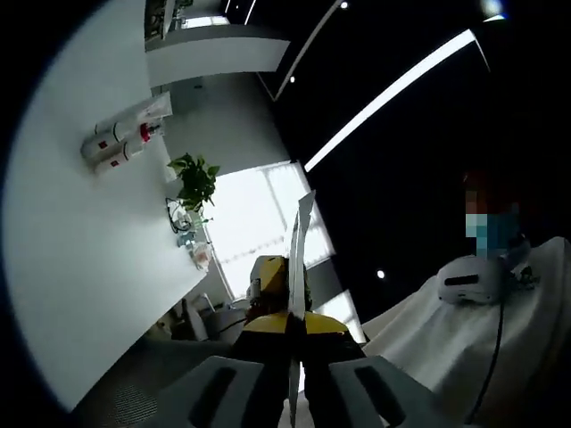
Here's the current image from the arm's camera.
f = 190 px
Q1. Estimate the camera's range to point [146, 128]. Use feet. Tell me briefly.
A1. Maybe 0.8 feet.

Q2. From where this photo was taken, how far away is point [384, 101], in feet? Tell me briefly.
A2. About 4.2 feet.

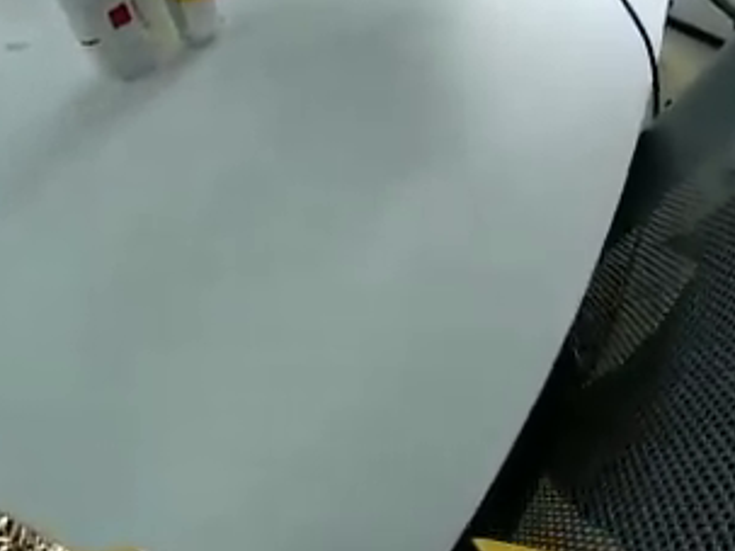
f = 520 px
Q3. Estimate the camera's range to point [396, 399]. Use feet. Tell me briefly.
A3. Maybe 0.6 feet.

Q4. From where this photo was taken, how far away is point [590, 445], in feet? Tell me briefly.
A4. About 0.6 feet.

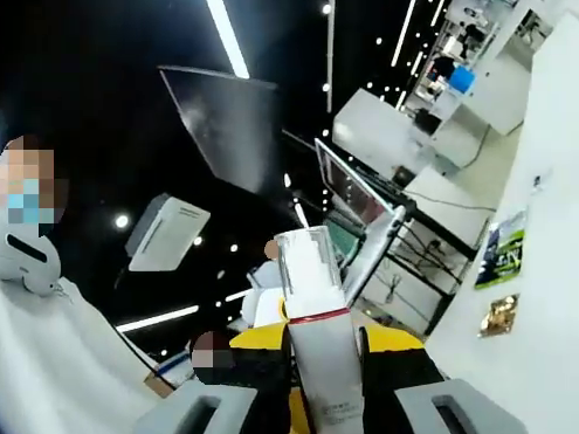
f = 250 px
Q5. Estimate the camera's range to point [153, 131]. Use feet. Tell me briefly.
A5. Maybe 6.6 feet.

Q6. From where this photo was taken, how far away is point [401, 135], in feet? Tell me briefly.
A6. About 13.0 feet.

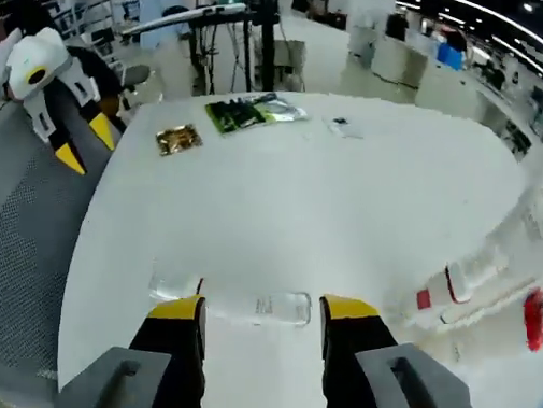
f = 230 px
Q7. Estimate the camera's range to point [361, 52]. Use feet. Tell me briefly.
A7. Maybe 10.1 feet.

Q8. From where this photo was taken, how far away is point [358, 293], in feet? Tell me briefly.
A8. About 0.6 feet.

